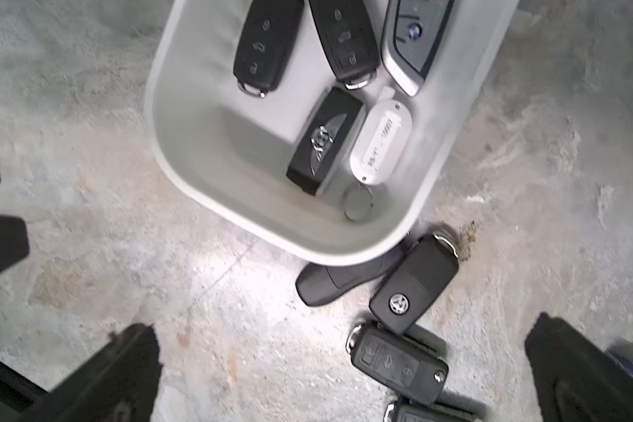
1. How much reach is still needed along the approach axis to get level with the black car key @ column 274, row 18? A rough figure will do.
That'd be 212 millimeters.
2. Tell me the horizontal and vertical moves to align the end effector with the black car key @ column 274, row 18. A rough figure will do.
That's 47 millimeters left and 65 millimeters up.
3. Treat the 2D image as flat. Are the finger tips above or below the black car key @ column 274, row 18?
The finger tips appear below the black car key @ column 274, row 18 in the 2D image.
